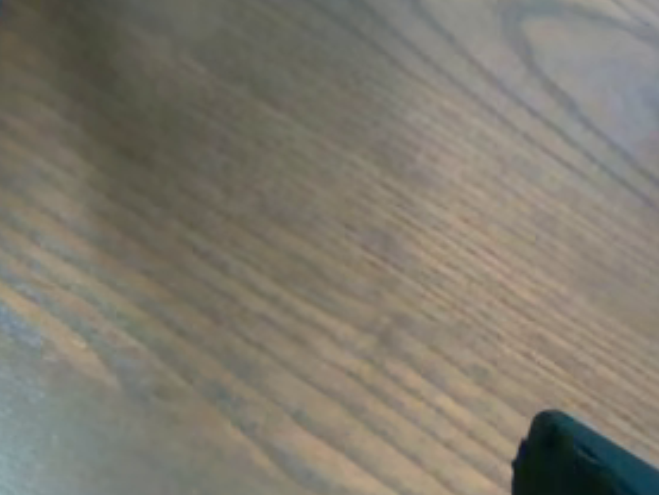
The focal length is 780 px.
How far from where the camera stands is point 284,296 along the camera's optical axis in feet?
1.13

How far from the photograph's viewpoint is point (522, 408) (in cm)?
38.2

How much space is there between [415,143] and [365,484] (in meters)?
0.16

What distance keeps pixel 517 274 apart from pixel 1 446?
0.807ft

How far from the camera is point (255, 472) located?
330 millimetres

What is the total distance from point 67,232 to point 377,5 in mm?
188

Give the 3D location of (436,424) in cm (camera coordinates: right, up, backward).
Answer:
(4.5, -7.8, -36.5)

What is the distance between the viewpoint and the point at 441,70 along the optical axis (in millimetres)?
391

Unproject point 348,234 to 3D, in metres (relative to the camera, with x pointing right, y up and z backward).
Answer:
(0.007, 0.007, -0.360)

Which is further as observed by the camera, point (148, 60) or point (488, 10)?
point (488, 10)

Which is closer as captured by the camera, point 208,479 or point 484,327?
point 208,479

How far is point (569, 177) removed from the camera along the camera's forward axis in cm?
41.1

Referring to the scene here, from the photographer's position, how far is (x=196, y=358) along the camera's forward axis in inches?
12.82

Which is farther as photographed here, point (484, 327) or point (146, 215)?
point (484, 327)

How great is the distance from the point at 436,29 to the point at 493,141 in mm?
63

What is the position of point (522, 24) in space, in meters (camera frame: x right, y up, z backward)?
(0.098, 0.116, -0.413)

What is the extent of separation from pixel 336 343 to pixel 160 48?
15.3 centimetres

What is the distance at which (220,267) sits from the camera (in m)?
0.34

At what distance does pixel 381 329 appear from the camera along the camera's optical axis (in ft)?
1.18

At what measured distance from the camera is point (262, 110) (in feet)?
1.15

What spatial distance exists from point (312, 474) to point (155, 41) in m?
0.20

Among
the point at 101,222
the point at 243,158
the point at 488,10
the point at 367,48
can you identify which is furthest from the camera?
the point at 488,10

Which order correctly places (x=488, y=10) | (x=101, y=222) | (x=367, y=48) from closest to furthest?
(x=101, y=222) → (x=367, y=48) → (x=488, y=10)
